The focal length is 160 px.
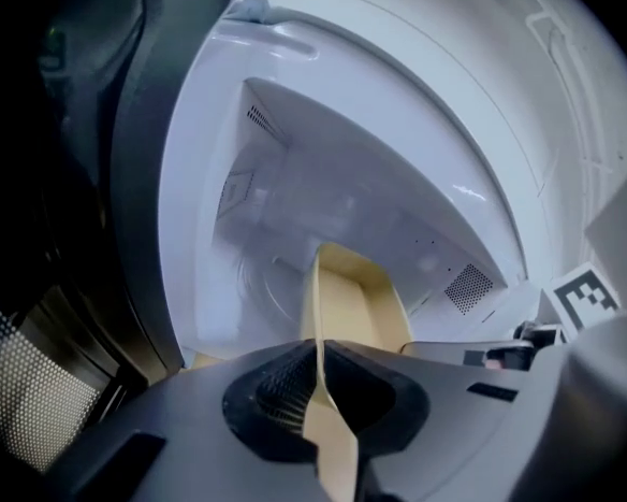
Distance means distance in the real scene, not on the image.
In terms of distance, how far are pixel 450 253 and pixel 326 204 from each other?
24.3 cm

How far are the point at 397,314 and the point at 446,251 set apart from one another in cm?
14.7

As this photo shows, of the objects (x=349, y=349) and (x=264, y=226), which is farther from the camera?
(x=264, y=226)

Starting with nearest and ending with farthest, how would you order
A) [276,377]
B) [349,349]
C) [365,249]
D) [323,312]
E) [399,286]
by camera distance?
[276,377] < [349,349] < [323,312] < [399,286] < [365,249]

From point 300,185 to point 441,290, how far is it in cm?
30.8

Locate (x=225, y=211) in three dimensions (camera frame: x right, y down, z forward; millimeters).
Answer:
(-107, -49, 183)

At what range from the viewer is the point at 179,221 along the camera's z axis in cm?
6.3

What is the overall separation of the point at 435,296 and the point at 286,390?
241mm

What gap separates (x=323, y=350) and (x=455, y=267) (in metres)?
0.23

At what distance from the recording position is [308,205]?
0.33 metres

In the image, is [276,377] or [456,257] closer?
[276,377]

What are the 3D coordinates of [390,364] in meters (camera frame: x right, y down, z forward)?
(0.037, 0.055, 0.063)

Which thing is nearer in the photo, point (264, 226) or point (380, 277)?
point (380, 277)

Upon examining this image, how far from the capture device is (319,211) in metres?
0.34

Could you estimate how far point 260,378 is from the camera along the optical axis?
0.186ft

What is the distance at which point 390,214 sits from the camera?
336mm

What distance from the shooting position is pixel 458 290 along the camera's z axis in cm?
17.2

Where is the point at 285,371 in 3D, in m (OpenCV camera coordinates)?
(-0.015, 0.060, 0.069)

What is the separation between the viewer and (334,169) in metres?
0.29

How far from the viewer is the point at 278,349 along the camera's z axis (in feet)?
0.28

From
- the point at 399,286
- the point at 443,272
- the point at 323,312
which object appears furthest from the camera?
the point at 399,286

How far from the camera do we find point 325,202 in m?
0.33

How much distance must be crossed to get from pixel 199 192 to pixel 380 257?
1.203 ft
